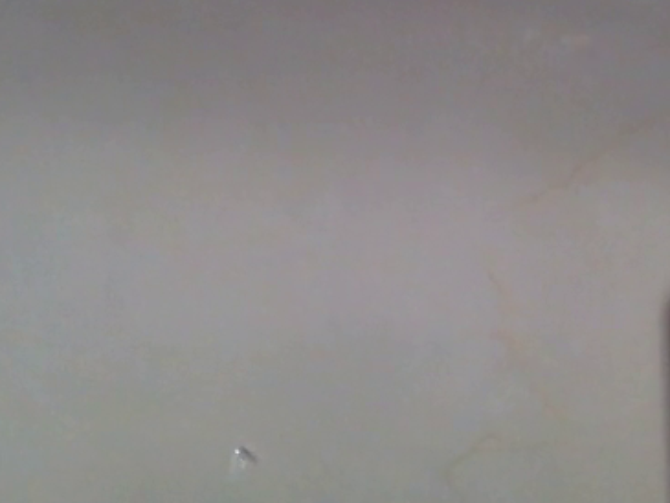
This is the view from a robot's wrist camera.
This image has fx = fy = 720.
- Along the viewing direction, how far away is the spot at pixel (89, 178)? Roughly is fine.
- It's about 15 centimetres away.
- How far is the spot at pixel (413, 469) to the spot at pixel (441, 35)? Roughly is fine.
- The distance is about 9 centimetres.
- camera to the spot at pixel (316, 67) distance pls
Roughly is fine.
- The camera is 15 centimetres from the spot at pixel (316, 67).
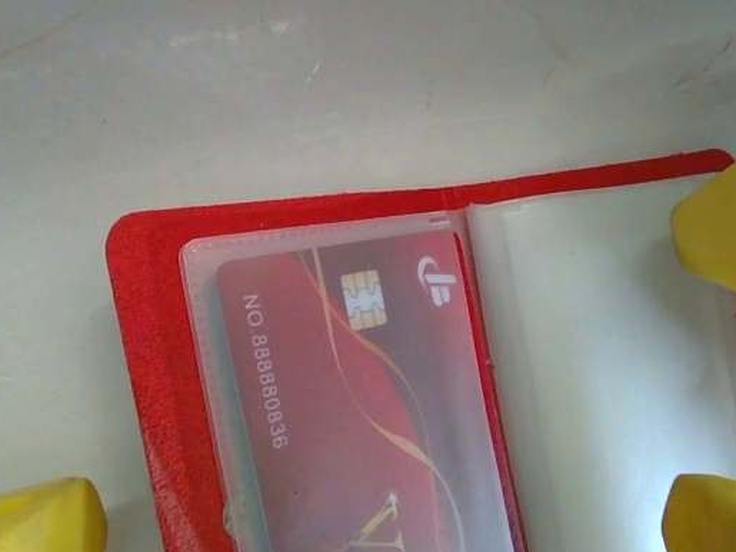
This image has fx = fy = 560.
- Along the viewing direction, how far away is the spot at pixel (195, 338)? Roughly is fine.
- It's about 9 centimetres away.
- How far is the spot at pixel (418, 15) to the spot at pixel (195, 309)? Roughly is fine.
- The distance is about 9 centimetres.
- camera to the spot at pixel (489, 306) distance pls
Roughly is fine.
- The camera is 12 centimetres from the spot at pixel (489, 306).
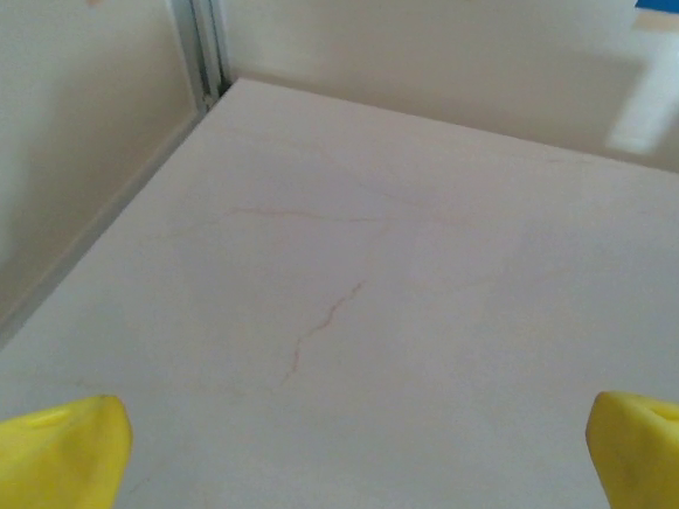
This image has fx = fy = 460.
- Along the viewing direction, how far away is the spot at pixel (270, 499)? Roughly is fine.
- It's about 25 centimetres away.
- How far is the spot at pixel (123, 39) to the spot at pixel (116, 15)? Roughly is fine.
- The distance is about 2 centimetres.
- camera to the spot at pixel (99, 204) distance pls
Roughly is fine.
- The camera is 39 centimetres from the spot at pixel (99, 204).
